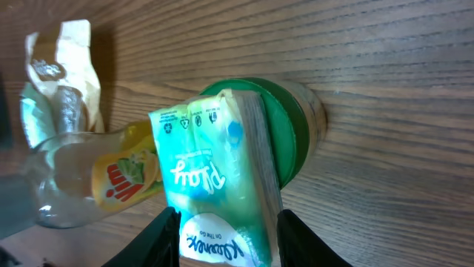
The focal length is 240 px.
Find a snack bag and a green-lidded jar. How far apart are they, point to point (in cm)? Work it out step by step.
Snack bag: pixel (209, 130), depth ≈ 9.6 cm
Green-lidded jar: pixel (293, 107), depth ≈ 11.6 cm
Difference across the image ≈ 4.0 cm
Depth difference = 11.6 − 9.6 = 2.0 cm
Total distance = √(difference across the image² + depth difference²) = √(4.0² + 2.0²) = 4.5 cm
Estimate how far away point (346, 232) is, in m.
0.184
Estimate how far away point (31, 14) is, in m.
0.362
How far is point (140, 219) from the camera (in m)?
0.313
